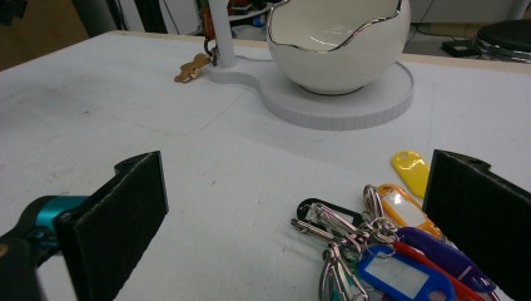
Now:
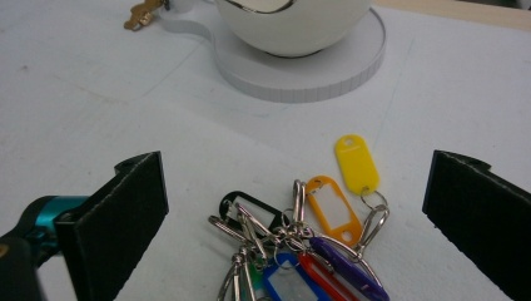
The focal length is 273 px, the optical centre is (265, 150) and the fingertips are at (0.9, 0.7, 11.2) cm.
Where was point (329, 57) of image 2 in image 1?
[369, 94]
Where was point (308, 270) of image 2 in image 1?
[409, 253]
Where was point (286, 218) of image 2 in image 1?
[366, 218]
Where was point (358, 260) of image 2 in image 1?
[450, 246]
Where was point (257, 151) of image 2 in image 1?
[319, 168]
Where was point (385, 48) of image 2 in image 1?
[414, 86]
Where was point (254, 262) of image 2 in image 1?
[347, 256]
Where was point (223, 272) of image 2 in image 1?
[312, 272]
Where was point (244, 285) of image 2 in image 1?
[345, 274]
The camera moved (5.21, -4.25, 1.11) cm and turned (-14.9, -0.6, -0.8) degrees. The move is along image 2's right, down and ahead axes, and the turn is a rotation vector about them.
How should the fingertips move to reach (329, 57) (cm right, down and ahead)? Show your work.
Match in image 1: (369, 94)
Lens distortion: small
With the camera's turn undone = (369, 94) rotated by (14.9, 0.6, 0.8) degrees = (384, 15)
Disparity in x = 384 - 329 = 55 px
Pixels from centre = 384 - 265 = 119 px
Depth = (focal length × move right - pixels from centre × move ahead) / disparity = (273 × 5.21 - 119 × 1.11) / 55 = (1422.33 - 132.09) / 55 = 1290.24 / 55 = 23.5 cm
Right of the camera = (x - centre x) × depth / focal length = (329 - 265) × 23.5 / 273 = 5.5 cm
Down from the camera = (y - centre y) × depth / focal length = (57 - 150) × 23.5 / 273 = -8.0 cm
Offset = (right, down, depth) - fingertips = (5.5, -8.0, 23.5) - (0.9, 0.7, 11.2) = (4.6, -8.7, 12.3) cm
Would closing now pinch that exact spot? no
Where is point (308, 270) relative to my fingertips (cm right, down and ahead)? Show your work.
Match in image 1: (409, 253)
Lens distortion: small
With the camera's turn undone = (409, 253) rotated by (14.9, 0.6, 0.8) degrees = (403, 180)
Disparity in x = 403 - 308 = 95 px
Pixels from centre = 403 - 265 = 138 px
Depth = (focal length × move right - pixels from centre × move ahead) / disparity = (273 × 5.21 - 138 × 1.11) / 95 = (1422.33 - 153.18) / 95 = 1269.15 / 95 = 13.4 cm
Right of the camera = (x - centre x) × depth / focal length = (308 - 265) × 13.4 / 273 = 2.1 cm
Down from the camera = (y - centre y) × depth / focal length = (270 - 150) × 13.4 / 273 = 5.9 cm
Offset = (right, down, depth) - fingertips = (2.1, 5.9, 13.4) - (0.9, 0.7, 11.2) = (1.2, 5.2, 2.2) cm
Would closing now pinch that exact spot? no
